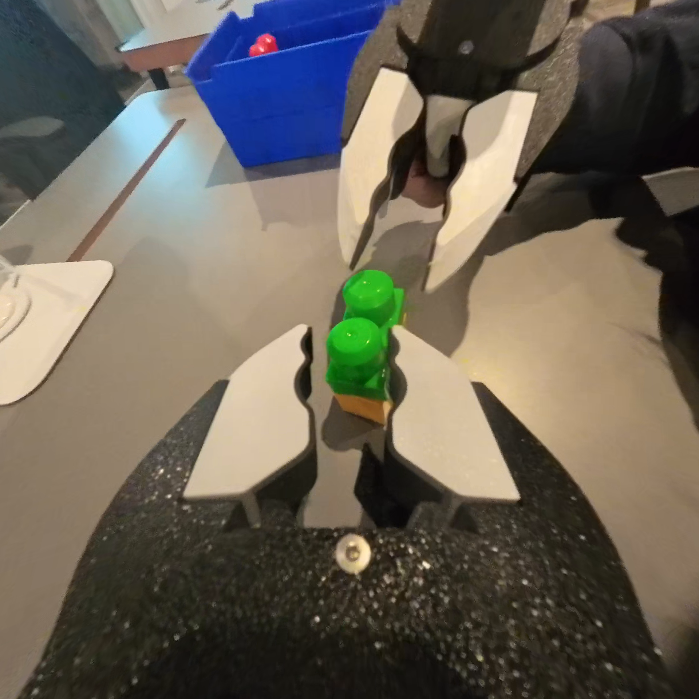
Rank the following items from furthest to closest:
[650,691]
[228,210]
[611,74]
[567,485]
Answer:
1. [228,210]
2. [611,74]
3. [567,485]
4. [650,691]

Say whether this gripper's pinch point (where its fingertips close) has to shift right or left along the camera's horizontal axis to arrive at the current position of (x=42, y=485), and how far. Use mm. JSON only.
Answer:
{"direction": "left", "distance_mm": 218}

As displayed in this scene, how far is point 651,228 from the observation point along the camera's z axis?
0.772 feet

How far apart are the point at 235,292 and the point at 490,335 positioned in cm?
22.3

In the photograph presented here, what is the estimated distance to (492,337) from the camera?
0.691 feet

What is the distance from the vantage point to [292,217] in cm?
32.0

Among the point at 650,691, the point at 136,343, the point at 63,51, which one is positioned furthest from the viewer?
the point at 63,51

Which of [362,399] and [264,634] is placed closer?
[264,634]

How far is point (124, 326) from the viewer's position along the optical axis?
276mm

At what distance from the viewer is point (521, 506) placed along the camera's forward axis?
0.061 m

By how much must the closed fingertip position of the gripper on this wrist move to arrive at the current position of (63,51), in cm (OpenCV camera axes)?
(-83.5, -86.0, 71.3)

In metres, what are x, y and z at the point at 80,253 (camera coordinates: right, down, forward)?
(-0.320, -0.114, 0.349)

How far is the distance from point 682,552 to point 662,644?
0.133 ft

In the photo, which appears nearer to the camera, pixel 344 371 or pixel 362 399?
pixel 344 371

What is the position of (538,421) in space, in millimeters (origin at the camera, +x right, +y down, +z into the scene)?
(115, 44, 178)

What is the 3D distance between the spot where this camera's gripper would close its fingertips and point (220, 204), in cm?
31.2

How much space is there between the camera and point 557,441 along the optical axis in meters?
0.171

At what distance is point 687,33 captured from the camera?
0.182m

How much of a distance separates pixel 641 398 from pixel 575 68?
0.575 ft

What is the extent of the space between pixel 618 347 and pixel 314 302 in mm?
219

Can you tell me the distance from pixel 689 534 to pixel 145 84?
4527 mm

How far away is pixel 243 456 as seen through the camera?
7.0 centimetres

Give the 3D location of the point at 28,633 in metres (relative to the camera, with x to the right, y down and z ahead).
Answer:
(-0.180, 0.159, 0.164)

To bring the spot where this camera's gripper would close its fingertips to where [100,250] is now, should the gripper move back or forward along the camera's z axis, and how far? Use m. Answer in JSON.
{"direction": "forward", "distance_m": 0.202}

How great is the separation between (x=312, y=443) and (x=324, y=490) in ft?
0.397

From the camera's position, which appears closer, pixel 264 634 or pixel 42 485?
pixel 264 634

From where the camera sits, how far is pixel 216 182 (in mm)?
382
